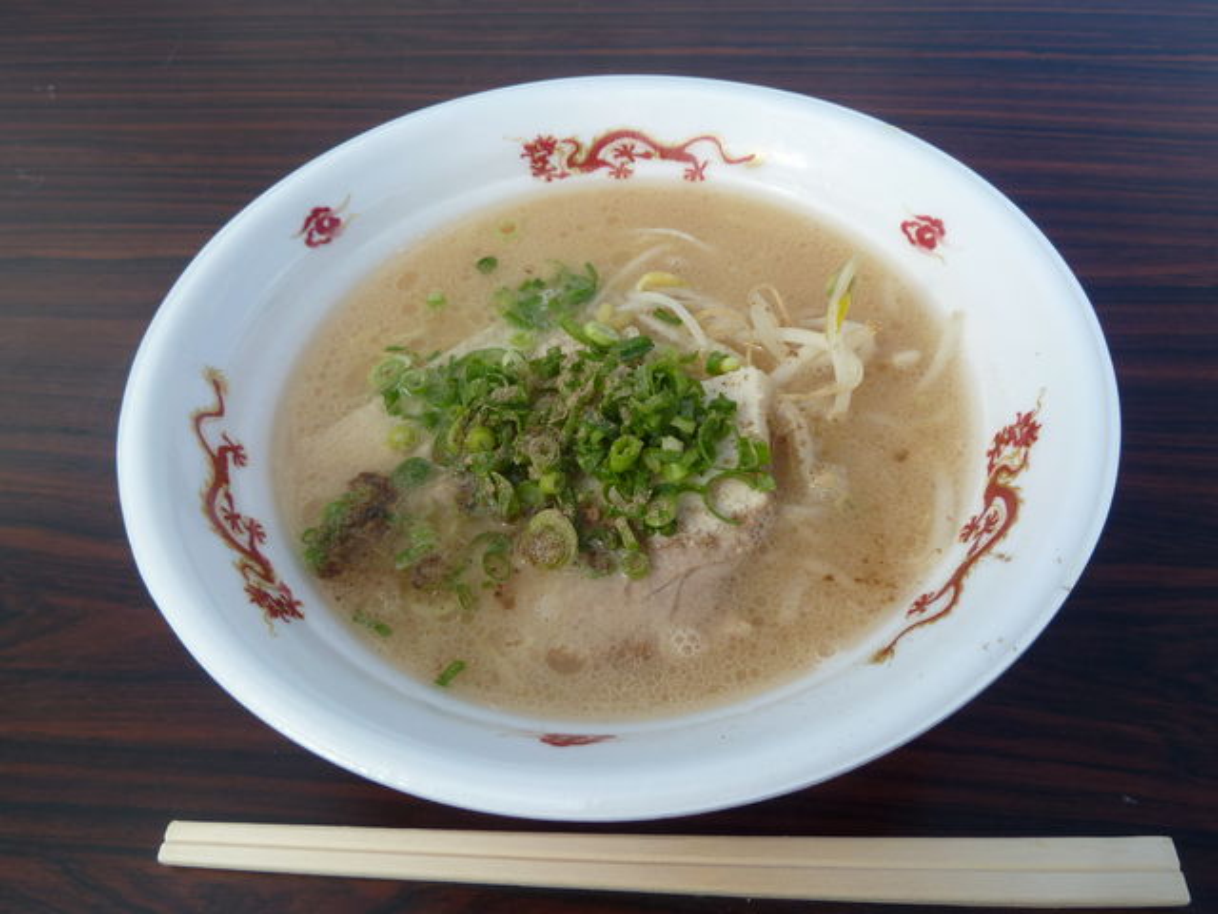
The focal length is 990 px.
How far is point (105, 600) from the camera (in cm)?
24.7
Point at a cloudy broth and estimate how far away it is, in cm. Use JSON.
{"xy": [615, 623], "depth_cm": 22.2}
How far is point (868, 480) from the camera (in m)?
0.240
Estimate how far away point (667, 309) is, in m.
0.267
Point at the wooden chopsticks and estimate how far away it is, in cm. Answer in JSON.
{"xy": [714, 867], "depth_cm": 18.9}
